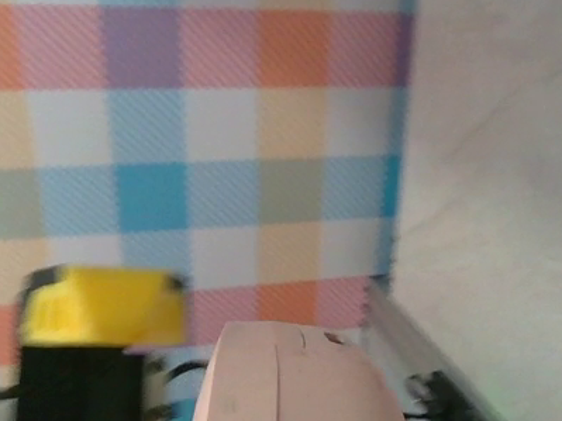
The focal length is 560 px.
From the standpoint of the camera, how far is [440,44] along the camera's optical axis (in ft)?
1.87

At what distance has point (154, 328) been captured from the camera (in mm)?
178

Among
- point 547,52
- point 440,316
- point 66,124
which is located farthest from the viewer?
point 66,124

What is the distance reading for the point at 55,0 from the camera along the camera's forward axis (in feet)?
1.97

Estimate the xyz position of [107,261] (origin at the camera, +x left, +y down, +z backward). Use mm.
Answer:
(220, 65, -698)

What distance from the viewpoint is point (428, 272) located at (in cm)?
61.0

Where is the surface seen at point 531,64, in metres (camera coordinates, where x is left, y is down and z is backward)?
(-0.193, -0.112, -0.434)

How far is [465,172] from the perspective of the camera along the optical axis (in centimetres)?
53.0

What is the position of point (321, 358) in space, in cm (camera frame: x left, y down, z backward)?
(-0.5, 2.0, -7.2)

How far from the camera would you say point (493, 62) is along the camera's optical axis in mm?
483

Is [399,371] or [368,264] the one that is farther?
[368,264]

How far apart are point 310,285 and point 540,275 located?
1.255ft

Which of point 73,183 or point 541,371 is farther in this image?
point 73,183

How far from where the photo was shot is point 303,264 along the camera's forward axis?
762 mm

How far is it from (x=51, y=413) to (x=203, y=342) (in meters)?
0.56

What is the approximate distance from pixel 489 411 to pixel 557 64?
308mm

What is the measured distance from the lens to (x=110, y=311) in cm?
17.4

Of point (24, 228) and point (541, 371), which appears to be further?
point (24, 228)

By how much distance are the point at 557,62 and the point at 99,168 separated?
0.49m

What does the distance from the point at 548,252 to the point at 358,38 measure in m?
0.38

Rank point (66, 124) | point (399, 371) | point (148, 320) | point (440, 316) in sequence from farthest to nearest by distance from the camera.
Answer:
point (399, 371) > point (66, 124) > point (440, 316) > point (148, 320)

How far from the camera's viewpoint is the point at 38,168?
646mm

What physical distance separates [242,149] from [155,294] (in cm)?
52.3
